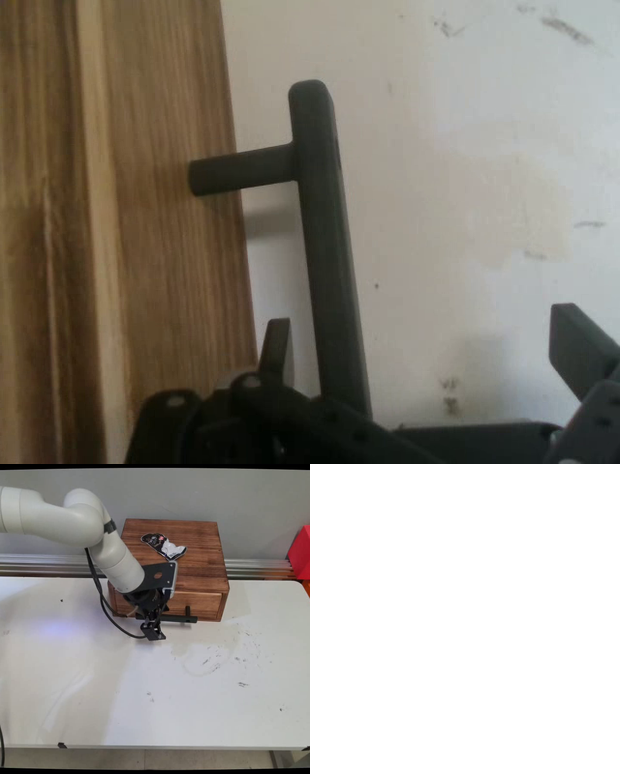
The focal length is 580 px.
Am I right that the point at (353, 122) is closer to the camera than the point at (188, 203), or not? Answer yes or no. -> No
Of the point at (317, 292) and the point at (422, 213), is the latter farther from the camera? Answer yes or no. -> Yes
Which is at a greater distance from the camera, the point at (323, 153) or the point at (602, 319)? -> point at (602, 319)
